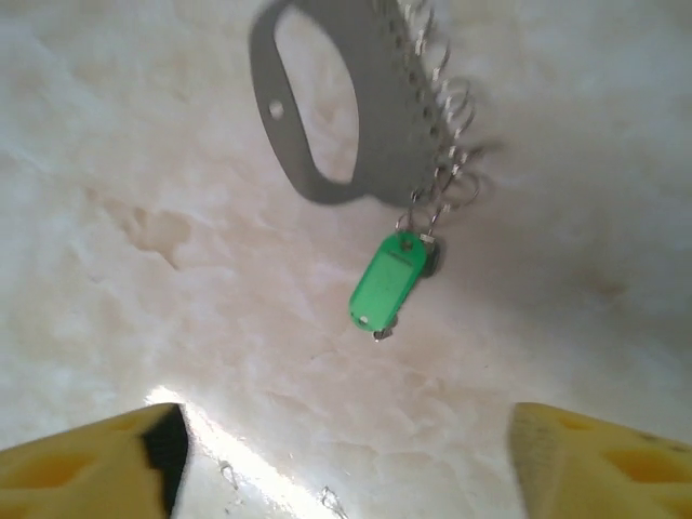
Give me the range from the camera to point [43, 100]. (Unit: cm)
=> approximately 26 centimeters
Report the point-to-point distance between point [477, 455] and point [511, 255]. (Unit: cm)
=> approximately 9 centimeters
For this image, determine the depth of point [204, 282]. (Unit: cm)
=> approximately 22 centimeters
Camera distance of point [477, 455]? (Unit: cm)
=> approximately 18 centimeters
